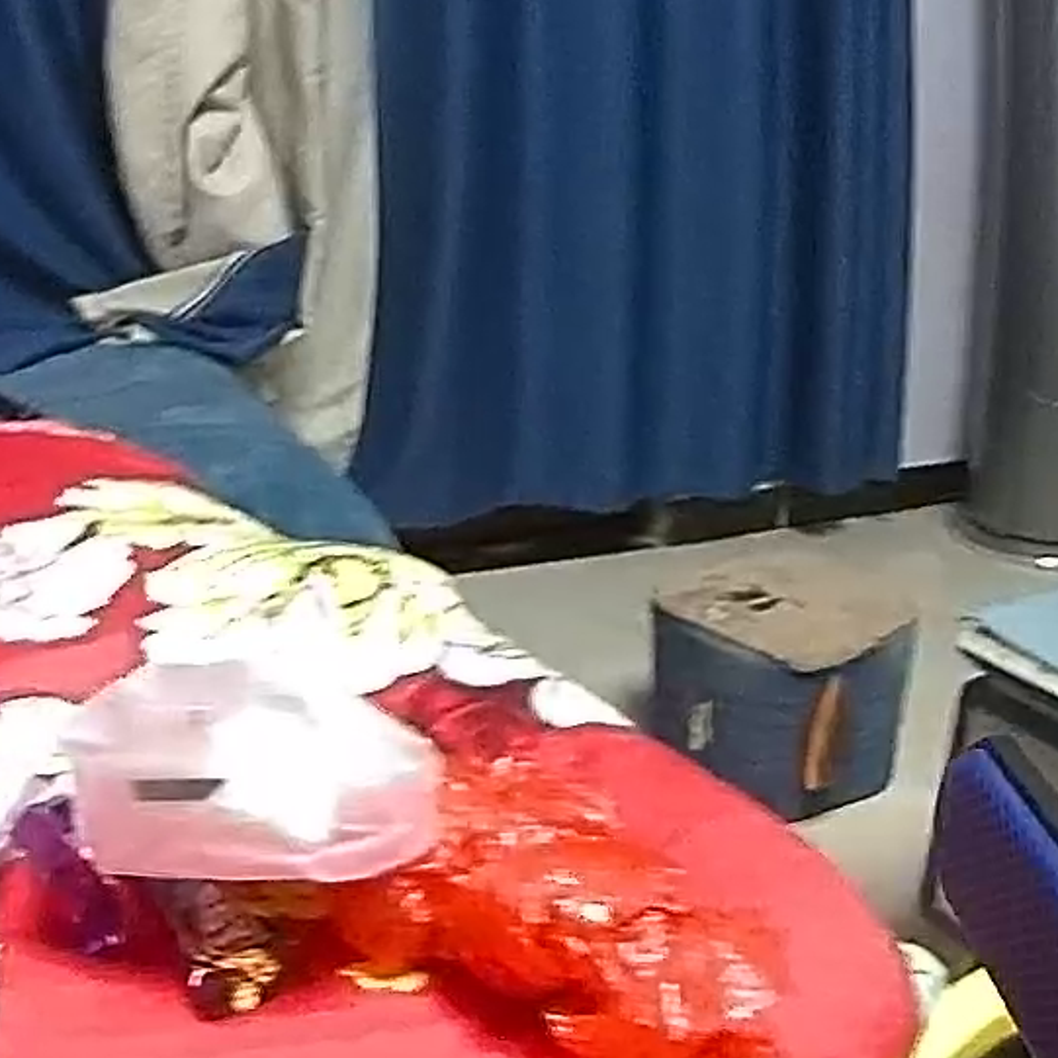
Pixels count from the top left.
<question>Starting at the middle of the photo, does the path to the plastic bag at column 216, row 769 head towards or away from the right border? Answer in JSON.</question>
<answer>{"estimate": "away from"}</answer>
<question>Which side should I shove the plastic bag at column 216, row 769 from, right or left, so it slides out of the frame across the closer side edge? Answer in JSON.</question>
<answer>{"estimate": "right"}</answer>
